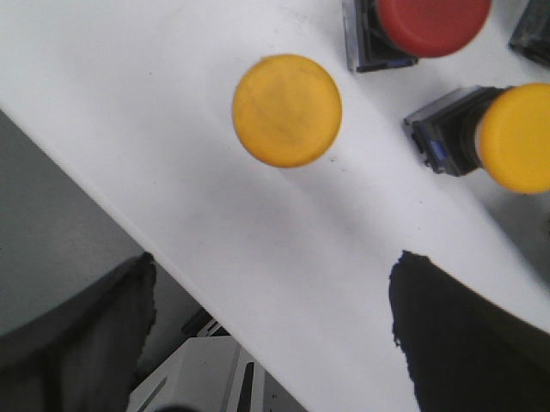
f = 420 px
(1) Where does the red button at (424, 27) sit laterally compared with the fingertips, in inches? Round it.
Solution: The lateral move that lines the hand up with the red button at (424, 27) is 2 inches to the right.
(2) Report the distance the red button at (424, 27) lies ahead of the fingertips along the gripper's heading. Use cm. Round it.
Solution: Moving straight along its axis, the tool tip reaches the level of the red button at (424, 27) after 5 centimeters.
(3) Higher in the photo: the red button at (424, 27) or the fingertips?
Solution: In the photo, the red button at (424, 27) appears higher than the fingertips.
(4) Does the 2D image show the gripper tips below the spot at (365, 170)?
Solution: Yes.
